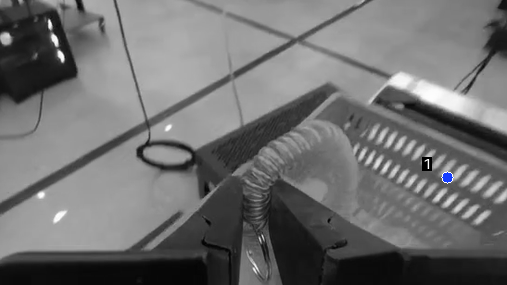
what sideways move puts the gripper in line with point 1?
With respect to the gripper tips, the lateral displacement of point 1 is 15.1 centimeters to the right.
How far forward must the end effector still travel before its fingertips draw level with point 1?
The approach-axis offset between the TCP and point 1 is 9.8 centimeters.
